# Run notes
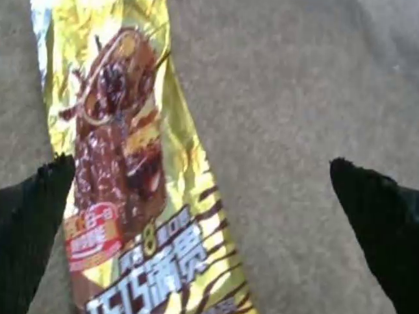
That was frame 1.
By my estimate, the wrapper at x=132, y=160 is 0.161 m from the camera.
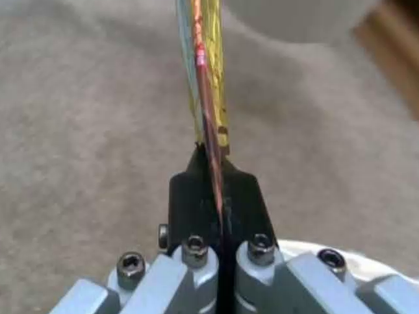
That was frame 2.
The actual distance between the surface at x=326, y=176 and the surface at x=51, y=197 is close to 0.309 m.
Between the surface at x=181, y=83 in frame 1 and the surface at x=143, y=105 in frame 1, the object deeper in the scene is the surface at x=181, y=83 in frame 1.
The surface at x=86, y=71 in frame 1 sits 0.167 m from the camera.
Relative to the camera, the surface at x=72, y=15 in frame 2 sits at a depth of 0.374 m.
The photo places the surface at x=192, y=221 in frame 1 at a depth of 0.160 m.
